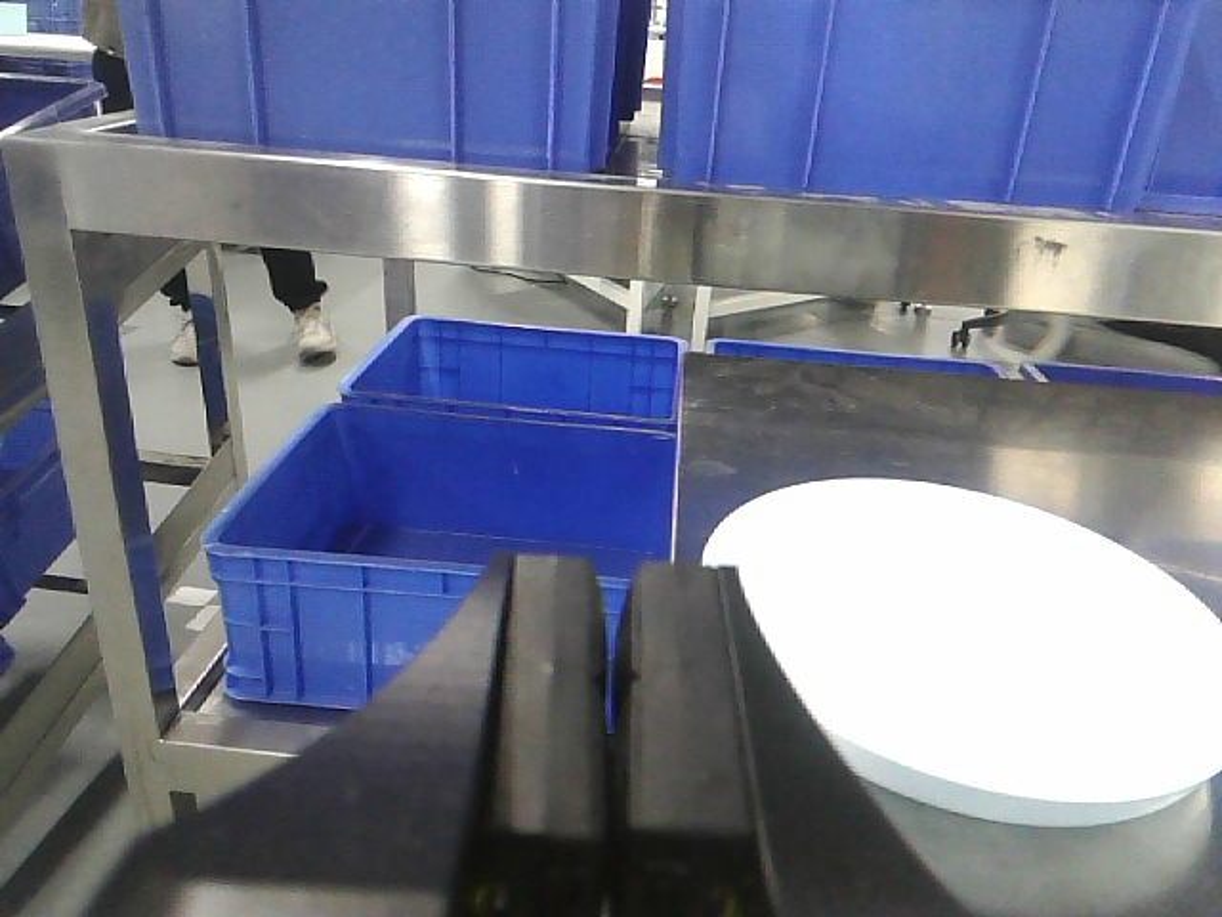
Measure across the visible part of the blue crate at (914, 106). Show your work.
Real span: about 30.7 cm
Edge pixels: (665, 106), (1171, 106)
Apparent span = 1171 - 665 = 506 px
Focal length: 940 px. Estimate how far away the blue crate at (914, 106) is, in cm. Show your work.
Depth = focal length * real span / apparent span = 940 * 30.7 / 506 = 57.0 cm
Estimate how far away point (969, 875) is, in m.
0.26
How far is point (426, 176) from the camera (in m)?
0.56
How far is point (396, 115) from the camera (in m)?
0.61
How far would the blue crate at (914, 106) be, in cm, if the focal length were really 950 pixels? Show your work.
Depth = focal length * real span / apparent span = 950 * 30.7 / 506 = 57.6 cm
